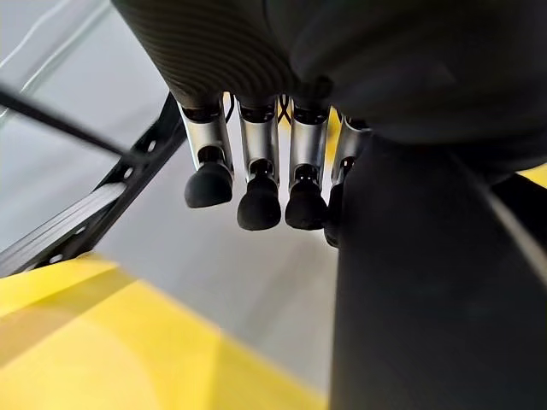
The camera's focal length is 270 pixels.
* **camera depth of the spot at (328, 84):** 6.9 cm
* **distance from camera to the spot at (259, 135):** 13.6 cm
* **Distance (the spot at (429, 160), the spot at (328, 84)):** 3.7 cm
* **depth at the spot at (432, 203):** 7.1 cm
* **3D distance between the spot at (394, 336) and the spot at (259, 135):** 10.8 cm
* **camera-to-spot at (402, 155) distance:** 8.3 cm
